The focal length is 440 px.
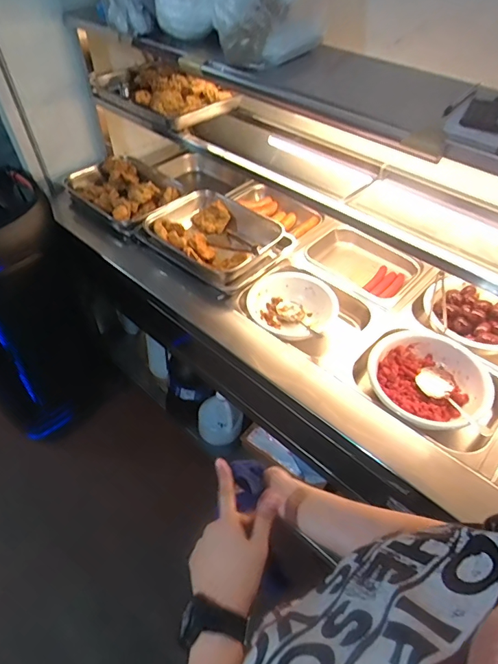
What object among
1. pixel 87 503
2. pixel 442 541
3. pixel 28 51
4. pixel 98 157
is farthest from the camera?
pixel 87 503

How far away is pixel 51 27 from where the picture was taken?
1.17 metres

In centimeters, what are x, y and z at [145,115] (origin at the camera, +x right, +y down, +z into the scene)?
(-28.1, -58.6, 117.8)

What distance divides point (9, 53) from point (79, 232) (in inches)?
19.69

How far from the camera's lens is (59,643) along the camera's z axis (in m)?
1.28

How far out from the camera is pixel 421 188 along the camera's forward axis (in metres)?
0.98

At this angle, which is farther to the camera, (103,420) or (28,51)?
(103,420)

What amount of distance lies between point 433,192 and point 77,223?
1.05 m

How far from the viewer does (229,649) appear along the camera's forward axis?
0.41m

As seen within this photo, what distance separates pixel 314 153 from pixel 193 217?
0.41 m

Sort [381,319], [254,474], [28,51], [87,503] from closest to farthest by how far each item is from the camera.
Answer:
[254,474], [381,319], [28,51], [87,503]

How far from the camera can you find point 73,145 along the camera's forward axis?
4.746 ft

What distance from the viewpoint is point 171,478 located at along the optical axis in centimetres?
184.3

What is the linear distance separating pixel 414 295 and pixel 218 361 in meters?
0.54

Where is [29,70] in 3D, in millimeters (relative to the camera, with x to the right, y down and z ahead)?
(-625, -744, 1238)

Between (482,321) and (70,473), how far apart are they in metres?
1.60

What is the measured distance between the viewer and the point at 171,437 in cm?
191.2

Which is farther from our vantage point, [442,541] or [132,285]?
[132,285]

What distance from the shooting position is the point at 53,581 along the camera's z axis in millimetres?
1381

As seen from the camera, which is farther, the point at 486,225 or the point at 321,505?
the point at 486,225

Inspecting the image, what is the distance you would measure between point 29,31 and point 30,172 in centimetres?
37.0

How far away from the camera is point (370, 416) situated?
2.948ft

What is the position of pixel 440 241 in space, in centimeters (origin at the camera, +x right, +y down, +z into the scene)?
(55.6, -26.3, 126.7)
